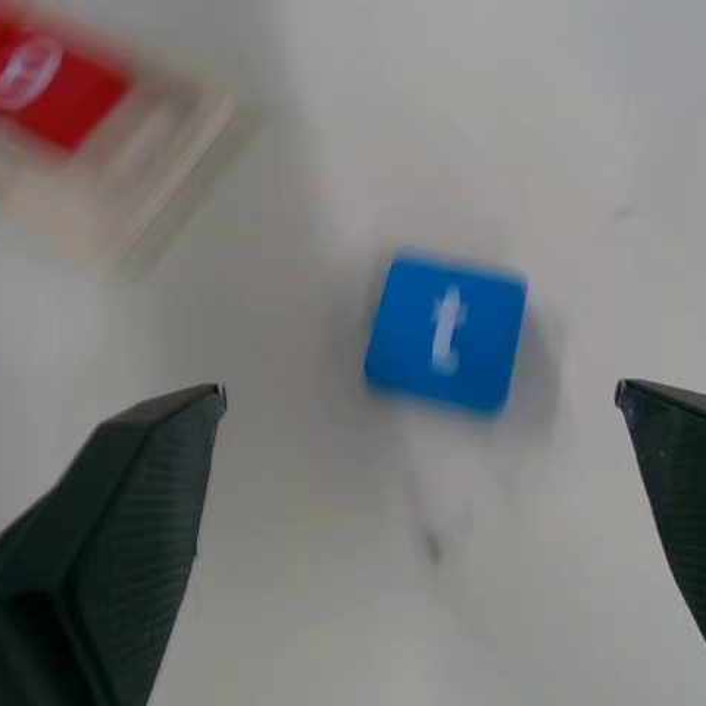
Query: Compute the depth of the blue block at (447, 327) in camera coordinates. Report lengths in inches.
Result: Approximately 5.4 inches.
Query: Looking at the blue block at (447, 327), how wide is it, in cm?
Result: Approximately 3.4 centimetres.
